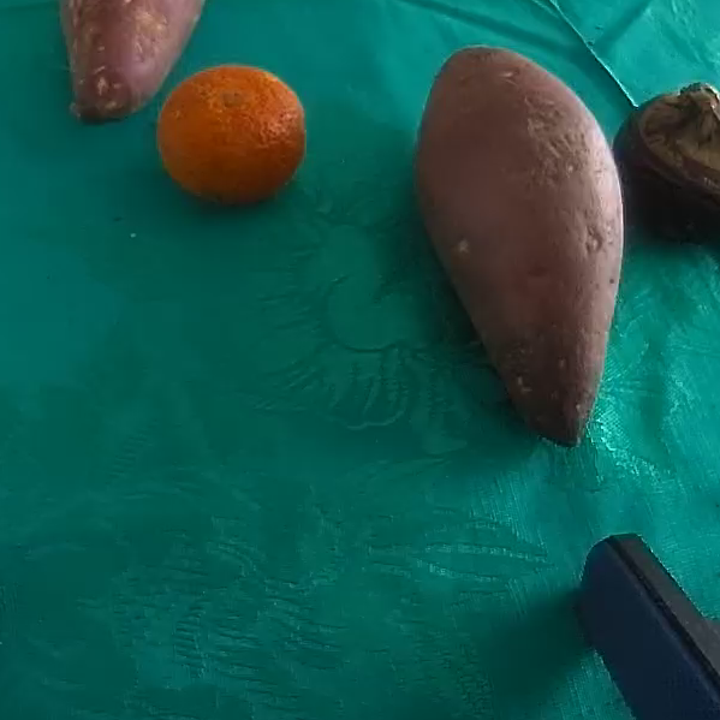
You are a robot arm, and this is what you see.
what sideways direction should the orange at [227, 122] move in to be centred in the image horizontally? right
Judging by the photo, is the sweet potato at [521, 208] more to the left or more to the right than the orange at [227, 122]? right
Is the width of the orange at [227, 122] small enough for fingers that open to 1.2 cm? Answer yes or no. no
